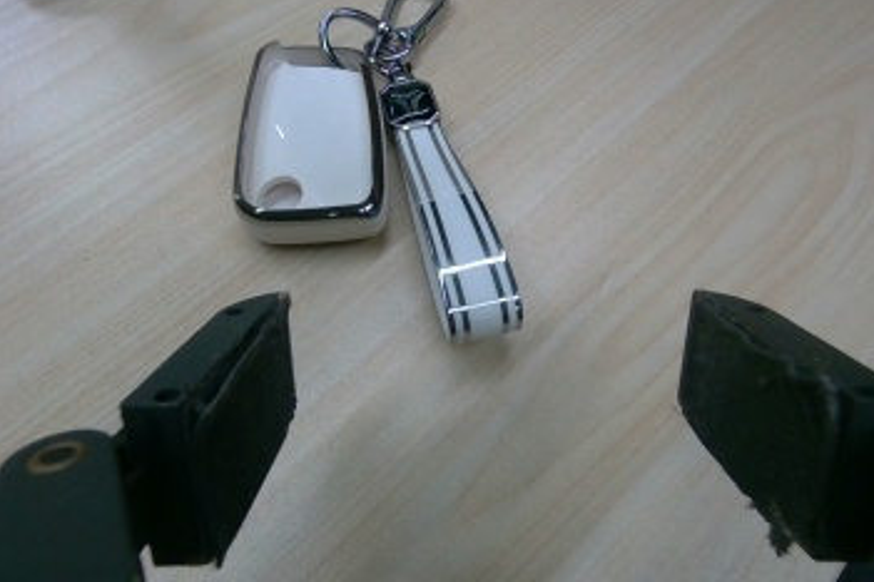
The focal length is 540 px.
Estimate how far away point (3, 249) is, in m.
0.149
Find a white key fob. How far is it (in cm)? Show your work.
Location: (307, 177)
Opposite edges: (240, 143), (382, 143)
Apparent size = 382 − 240 = 142 px
True size ≈ 3.9 cm
Depth = focal length × true size / apparent size = 540 × 3.9 / 142 = 14.8 cm
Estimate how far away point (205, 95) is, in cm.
17.6
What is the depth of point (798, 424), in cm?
6.7
